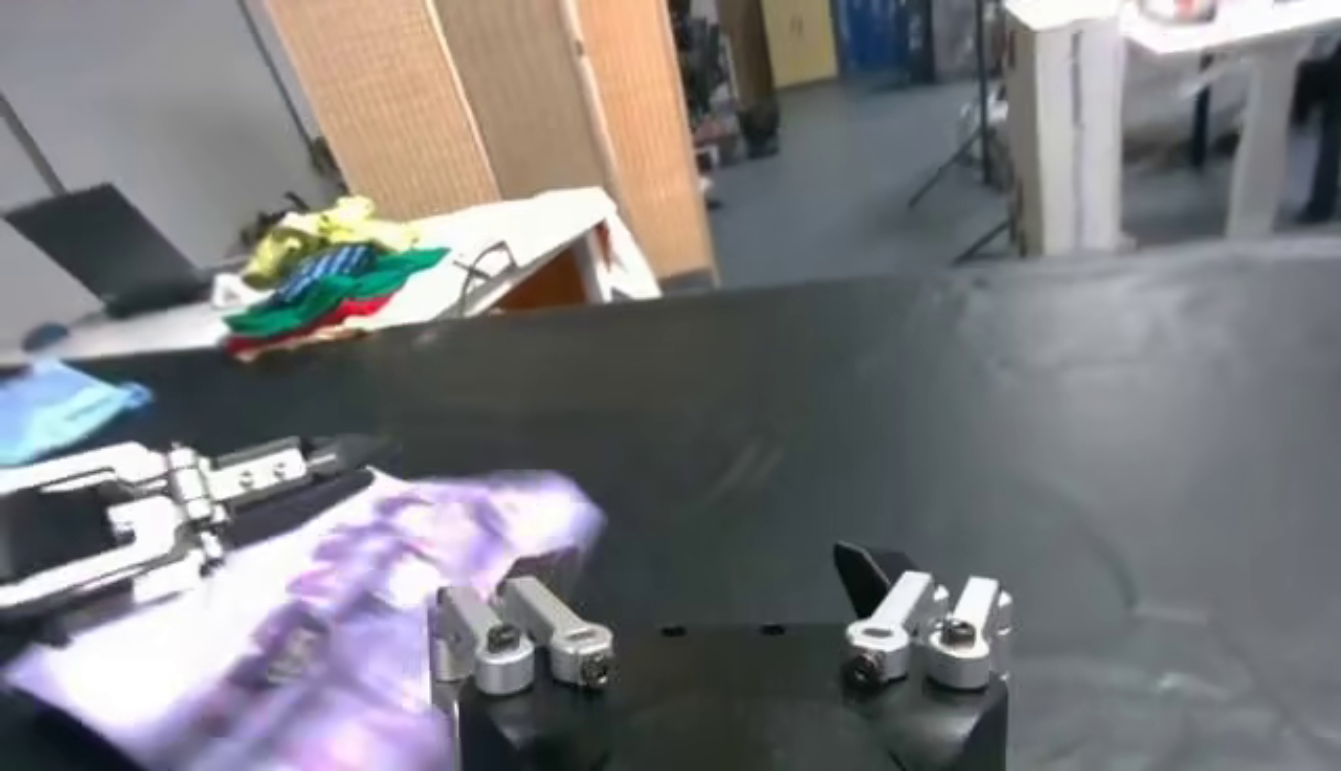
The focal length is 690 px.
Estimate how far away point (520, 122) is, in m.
2.304
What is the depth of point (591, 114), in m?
2.159
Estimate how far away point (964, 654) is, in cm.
14.4
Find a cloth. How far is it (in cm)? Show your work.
Position in the image: (267, 321)
Edges: (234, 332), (448, 251)
Size in the image = sqrt((448 - 234)**2 + (332 - 251)**2) = 229 px
Actual size ~ 32.0 cm
Depth = focal length * actual size / size in the image = 690 * 32.0 / 229 = 96.4 cm
